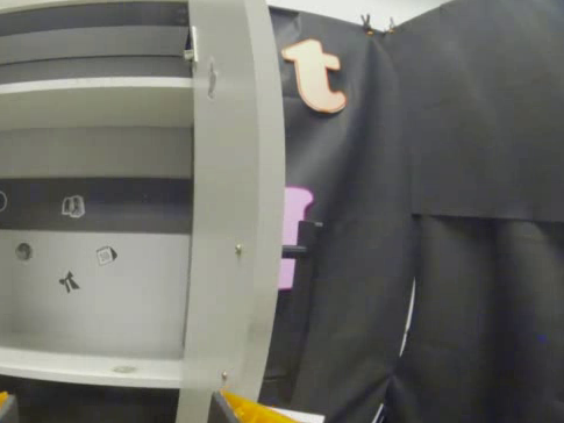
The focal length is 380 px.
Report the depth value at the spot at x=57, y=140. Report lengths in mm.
Approximately 650 mm
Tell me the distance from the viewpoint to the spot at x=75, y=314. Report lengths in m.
Approximately 0.676 m
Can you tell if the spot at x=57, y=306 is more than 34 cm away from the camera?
Yes
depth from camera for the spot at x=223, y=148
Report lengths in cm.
Approximately 28.7 cm
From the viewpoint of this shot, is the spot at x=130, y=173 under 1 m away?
Yes
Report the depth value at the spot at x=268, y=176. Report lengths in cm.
Approximately 20.0 cm
